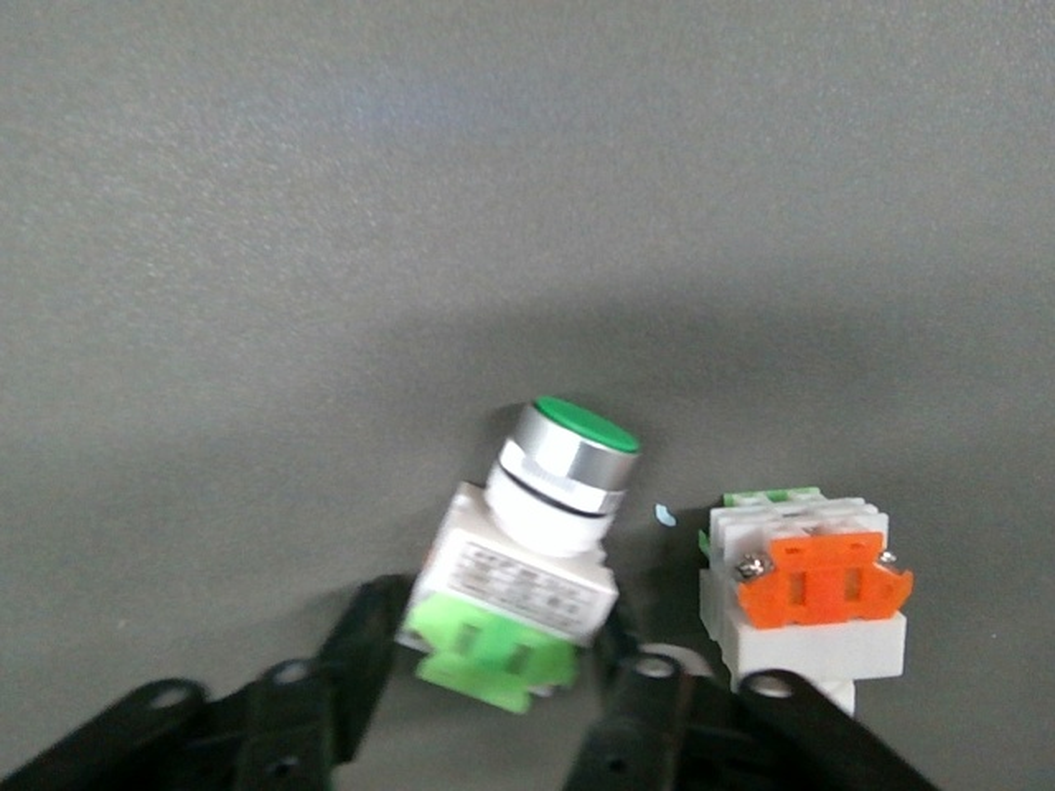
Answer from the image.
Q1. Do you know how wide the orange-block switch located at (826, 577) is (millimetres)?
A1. About 19 millimetres.

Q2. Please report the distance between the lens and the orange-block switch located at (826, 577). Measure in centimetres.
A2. About 13.2 centimetres.

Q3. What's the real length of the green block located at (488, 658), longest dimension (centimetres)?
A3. About 3.5 centimetres.

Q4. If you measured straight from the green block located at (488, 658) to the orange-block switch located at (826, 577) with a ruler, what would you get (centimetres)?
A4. About 7.2 centimetres.

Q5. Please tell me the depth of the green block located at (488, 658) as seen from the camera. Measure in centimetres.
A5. About 13.1 centimetres.

